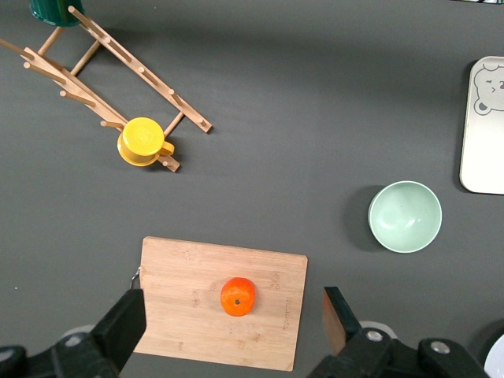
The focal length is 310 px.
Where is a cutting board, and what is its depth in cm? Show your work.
Location: (184, 275)
Endpoints: (211, 362), (226, 246)
Size in the image = √((226 - 211)² + (362 - 246)²) = 117 px
Physical size ≈ 24.2 cm
Distance = focal length · physical size / size in the image = 310 · 24.2 / 117 = 64.1 cm
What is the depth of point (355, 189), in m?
0.61
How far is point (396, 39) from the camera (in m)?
0.60
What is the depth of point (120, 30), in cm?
60.4
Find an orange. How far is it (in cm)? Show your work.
Location: (239, 290)
Endpoints: (238, 277), (238, 316)
Size in the image = 316 - 277 = 39 px
Physical size ≈ 7.0 cm
Distance = focal length · physical size / size in the image = 310 · 7.0 / 39 = 55.6 cm
